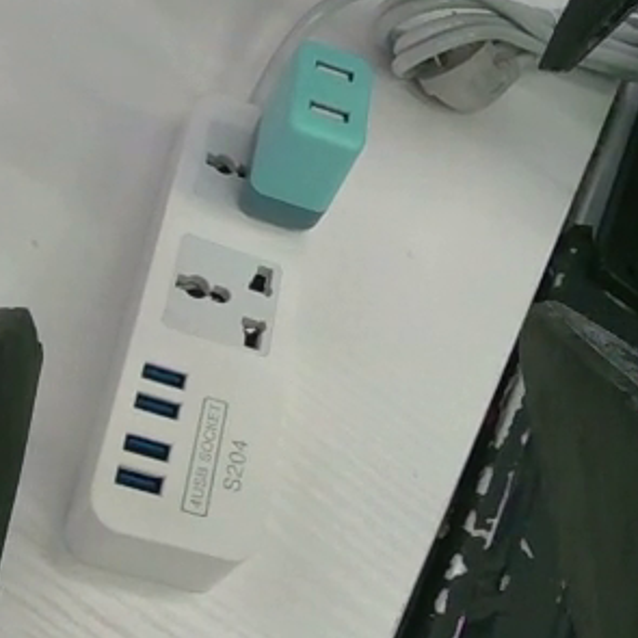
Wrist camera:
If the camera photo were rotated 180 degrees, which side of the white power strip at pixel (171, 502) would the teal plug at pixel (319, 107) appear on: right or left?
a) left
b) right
a) left
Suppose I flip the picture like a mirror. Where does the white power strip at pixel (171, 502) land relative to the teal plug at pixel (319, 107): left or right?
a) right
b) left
a) right
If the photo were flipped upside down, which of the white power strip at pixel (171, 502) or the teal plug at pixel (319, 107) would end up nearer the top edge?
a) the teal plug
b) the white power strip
b) the white power strip
